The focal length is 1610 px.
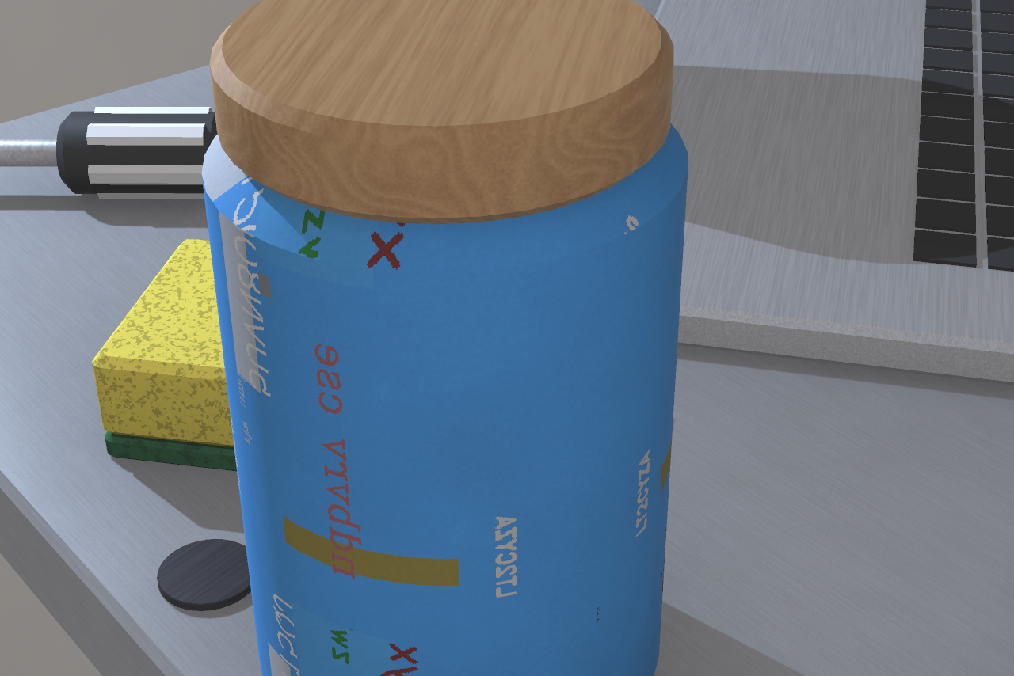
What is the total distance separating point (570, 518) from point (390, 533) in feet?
0.093

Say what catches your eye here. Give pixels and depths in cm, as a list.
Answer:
- screwdriver (124, 151): 46.4 cm
- coin (205, 575): 33.1 cm

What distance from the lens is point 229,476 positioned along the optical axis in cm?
36.3

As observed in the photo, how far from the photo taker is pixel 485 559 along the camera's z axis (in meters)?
0.251

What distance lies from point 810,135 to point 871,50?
0.075 m

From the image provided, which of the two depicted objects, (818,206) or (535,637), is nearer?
(535,637)

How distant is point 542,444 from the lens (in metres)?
0.242

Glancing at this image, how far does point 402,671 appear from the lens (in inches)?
10.40

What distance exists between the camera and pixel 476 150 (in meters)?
0.217

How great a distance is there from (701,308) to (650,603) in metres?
0.131

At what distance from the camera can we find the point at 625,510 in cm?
26.2

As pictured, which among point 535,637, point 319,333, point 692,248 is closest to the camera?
point 319,333

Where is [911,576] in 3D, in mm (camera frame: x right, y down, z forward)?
(84, 49, 333)

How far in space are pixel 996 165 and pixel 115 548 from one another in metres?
0.275

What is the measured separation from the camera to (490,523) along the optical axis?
24.7 cm

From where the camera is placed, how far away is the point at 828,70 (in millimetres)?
530

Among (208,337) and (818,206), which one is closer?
(208,337)

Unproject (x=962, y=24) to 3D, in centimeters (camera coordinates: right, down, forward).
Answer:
(15.9, -11.0, 56.1)
